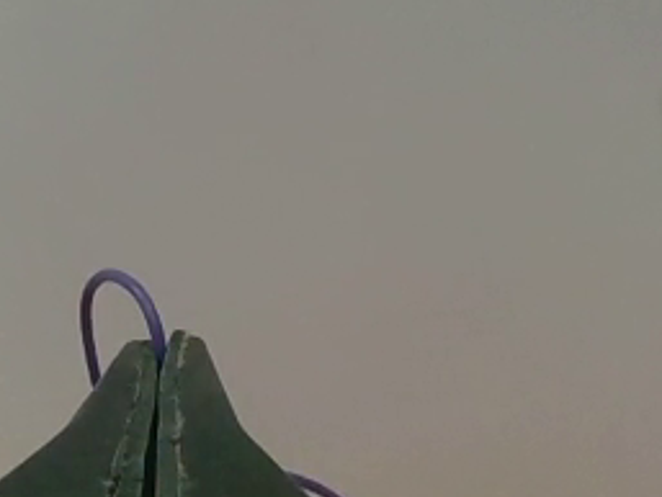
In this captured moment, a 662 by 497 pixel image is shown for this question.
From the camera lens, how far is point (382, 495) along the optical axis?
37.0 centimetres

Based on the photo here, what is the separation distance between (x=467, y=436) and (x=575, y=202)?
9.0 cm

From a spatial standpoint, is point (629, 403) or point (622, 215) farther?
point (629, 403)

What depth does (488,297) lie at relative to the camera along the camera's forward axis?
1.092 feet

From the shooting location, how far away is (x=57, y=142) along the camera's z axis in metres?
0.334

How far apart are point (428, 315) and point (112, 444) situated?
0.244 meters

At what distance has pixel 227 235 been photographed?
1.110 feet

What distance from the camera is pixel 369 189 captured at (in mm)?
324

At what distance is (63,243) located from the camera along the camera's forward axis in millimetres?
350

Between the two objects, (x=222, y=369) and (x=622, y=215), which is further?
(x=222, y=369)

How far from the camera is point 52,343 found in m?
0.367

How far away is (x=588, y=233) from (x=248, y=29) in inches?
4.71

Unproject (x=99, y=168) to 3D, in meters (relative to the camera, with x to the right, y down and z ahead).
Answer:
(-0.078, -0.027, 0.336)

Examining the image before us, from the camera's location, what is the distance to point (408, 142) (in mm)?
316

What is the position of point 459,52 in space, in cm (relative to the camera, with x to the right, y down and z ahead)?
(3.7, -5.7, 30.3)

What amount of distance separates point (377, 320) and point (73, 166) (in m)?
0.114

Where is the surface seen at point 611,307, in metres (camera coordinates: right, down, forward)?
(0.085, 0.018, 0.327)

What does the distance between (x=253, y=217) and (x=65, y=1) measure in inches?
3.60

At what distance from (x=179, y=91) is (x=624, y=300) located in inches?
6.00

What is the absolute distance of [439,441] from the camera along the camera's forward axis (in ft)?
1.171
